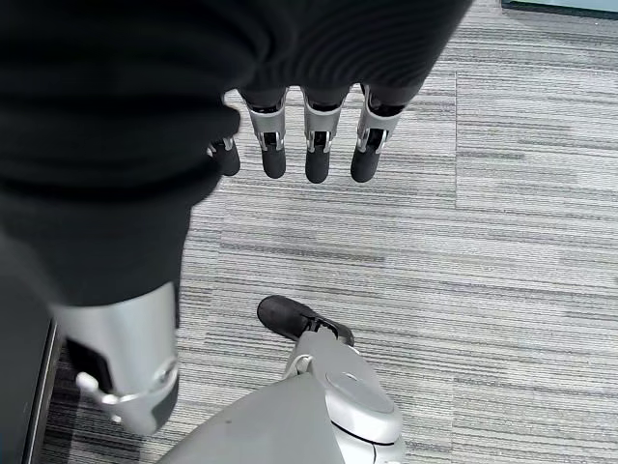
In this image, the depth of pixel 459,417 is roughly 21.3 inches.
Seen from the camera, pixel 294,247 lies at a depth of 24.2 inches.
Of pixel 157,341 and pixel 314,188, the one nearer the lens is pixel 157,341.
Measured from the camera, pixel 480,180 is 24.0 inches away.
From pixel 459,417 to pixel 157,341 it is 24.9 inches.
The distance between the camera and pixel 284,182 comes out to 25.2 inches.
From the look of it, pixel 585,198 is 23.0 inches from the camera.
